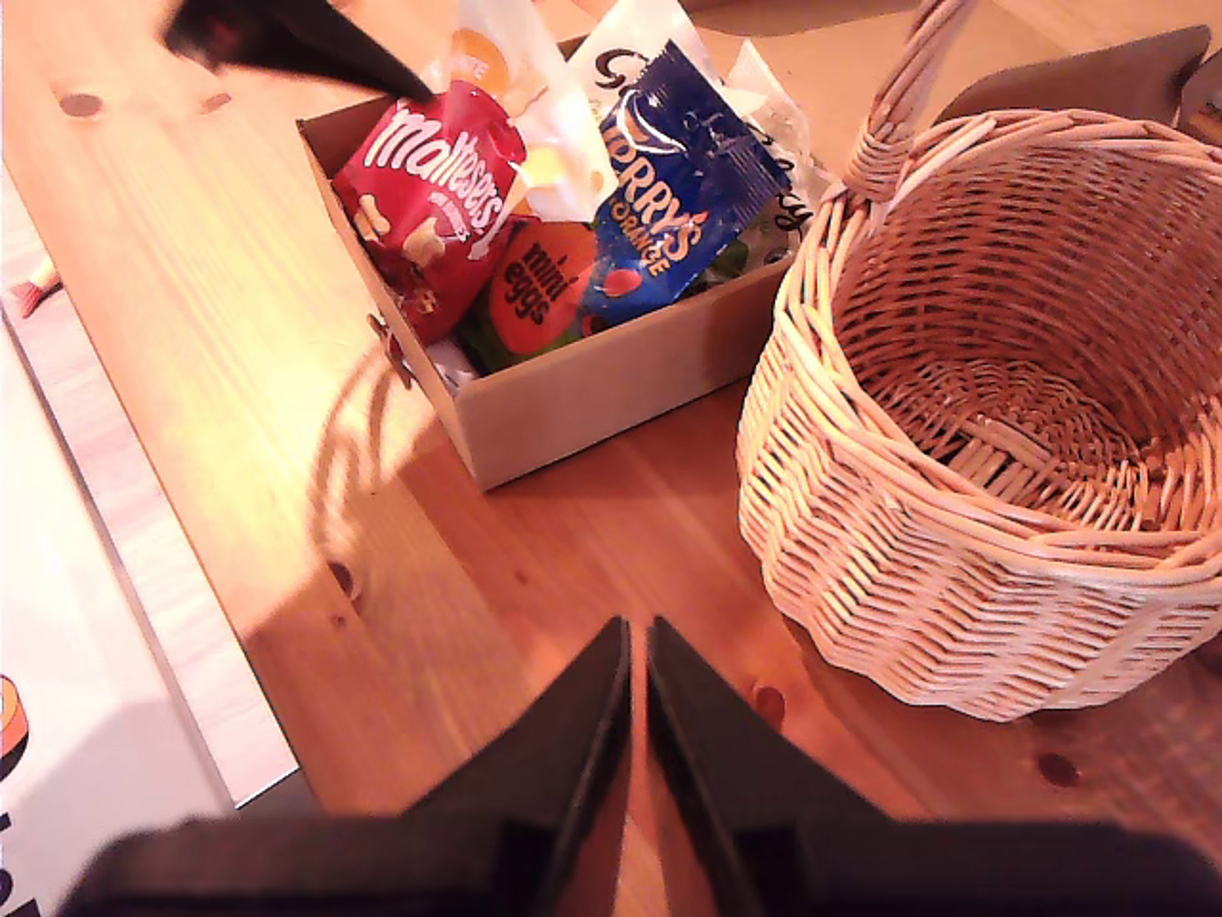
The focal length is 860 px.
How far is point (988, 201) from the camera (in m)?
0.349
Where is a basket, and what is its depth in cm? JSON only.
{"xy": [982, 425], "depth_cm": 38.9}
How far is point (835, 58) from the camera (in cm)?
54.3
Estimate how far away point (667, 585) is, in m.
0.348
